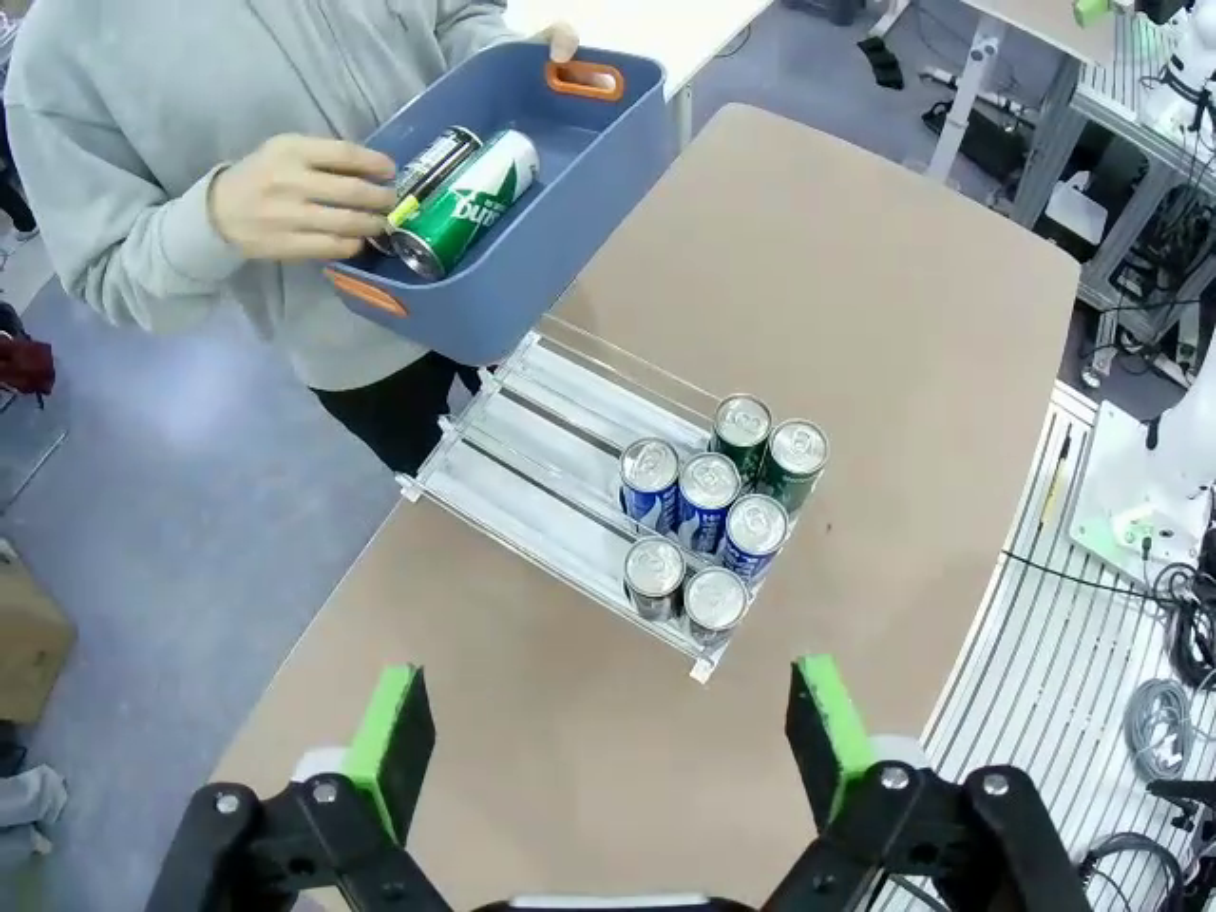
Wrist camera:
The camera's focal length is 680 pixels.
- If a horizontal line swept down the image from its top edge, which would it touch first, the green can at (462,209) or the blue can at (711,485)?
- the green can
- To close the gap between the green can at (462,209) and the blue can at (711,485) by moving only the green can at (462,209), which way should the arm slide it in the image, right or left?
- right
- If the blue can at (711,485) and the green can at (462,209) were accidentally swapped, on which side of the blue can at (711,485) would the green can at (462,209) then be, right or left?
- right
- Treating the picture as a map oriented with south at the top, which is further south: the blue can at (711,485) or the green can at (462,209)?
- the green can
